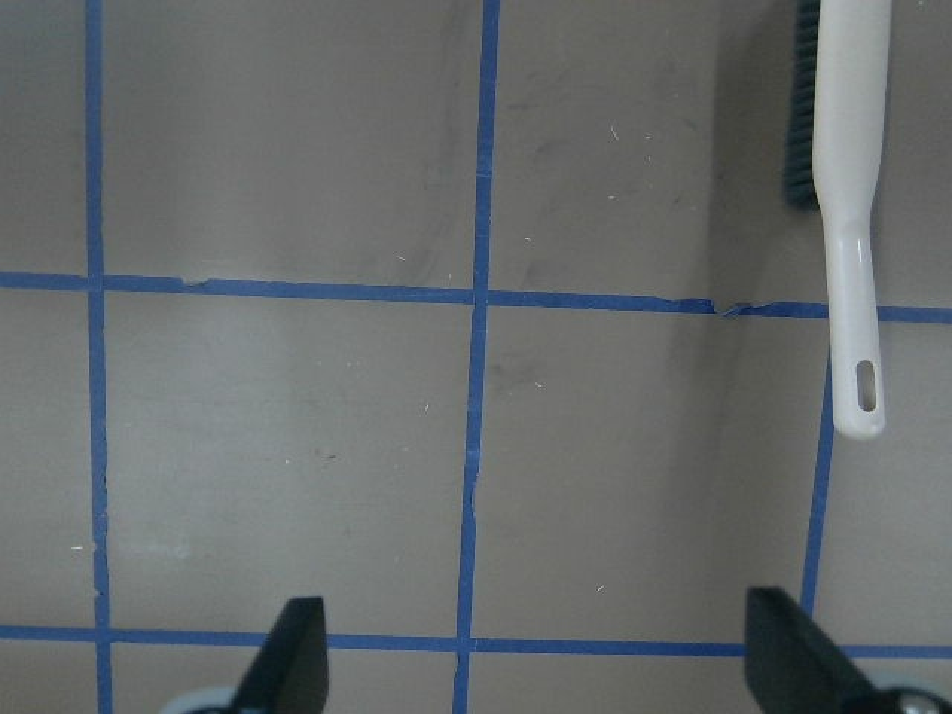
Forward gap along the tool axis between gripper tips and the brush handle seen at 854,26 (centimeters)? Approximately 25 cm.
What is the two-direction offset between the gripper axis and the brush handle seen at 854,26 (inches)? Shift 8 in right and 9 in up.
